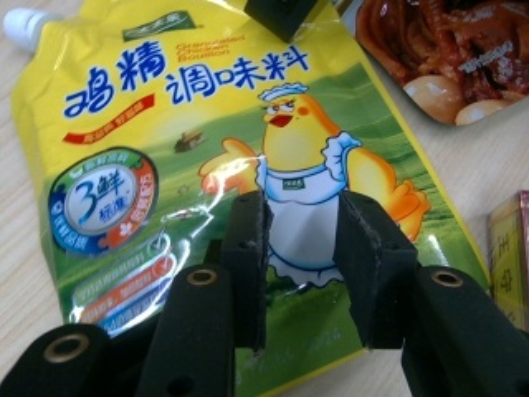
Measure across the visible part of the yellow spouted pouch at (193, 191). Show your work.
Physical size: about 13.5 cm
Opposite edges: (50, 267), (384, 92)
Size in the image = sqrt((384 - 50)^2 + (267 - 92)^2) = 377 px
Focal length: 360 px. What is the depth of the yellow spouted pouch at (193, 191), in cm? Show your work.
Distance = focal length * physical size / size in the image = 360 * 13.5 / 377 = 12.9 cm
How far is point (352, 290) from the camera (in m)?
0.083
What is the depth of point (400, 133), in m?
0.131
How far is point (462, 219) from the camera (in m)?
0.120
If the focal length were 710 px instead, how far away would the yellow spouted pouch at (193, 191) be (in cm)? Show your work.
Distance = focal length * physical size / size in the image = 710 * 13.5 / 377 = 25.4 cm
